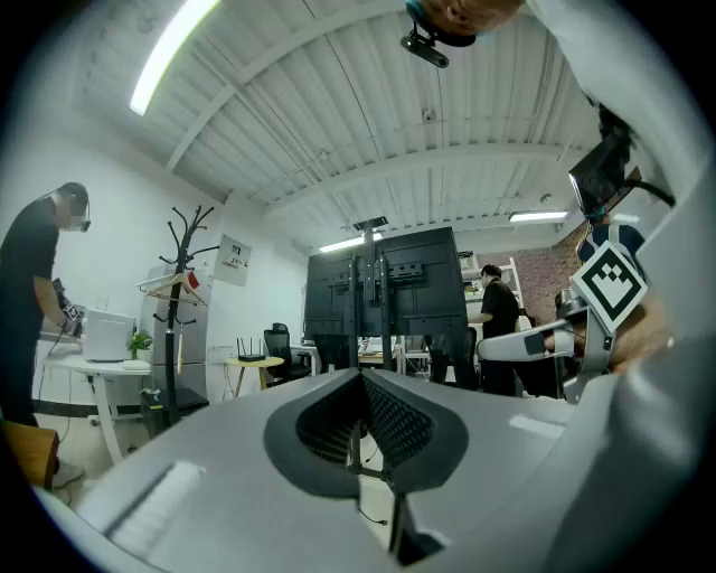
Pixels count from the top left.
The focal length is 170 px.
Which one is closer up, the surface at (396, 404) or the surface at (463, 233)?
A. the surface at (396, 404)
B. the surface at (463, 233)

A.

Could you check if the surface at (386, 246) is closer to the camera than 2 meters?
A. No
B. Yes

B.

What is the depth value of the surface at (480, 218)?
A. 2.7 meters
B. 5.7 meters

A.

Can you tell me whether the surface at (286, 312) or the surface at (212, 228) is closer to the camera?
A. the surface at (286, 312)
B. the surface at (212, 228)

B.

Depth reading at the surface at (229, 319)?
A. 1.8 meters
B. 1.2 meters

A.

Length of the straight line joining the surface at (480, 218) and the surface at (229, 319)?
A. 2.5 meters
B. 4.4 meters

B.

If you stretched a string from the surface at (212, 228) straight to the surface at (286, 312), how long would it be?
A. 3.0 meters
B. 1.8 meters

B.

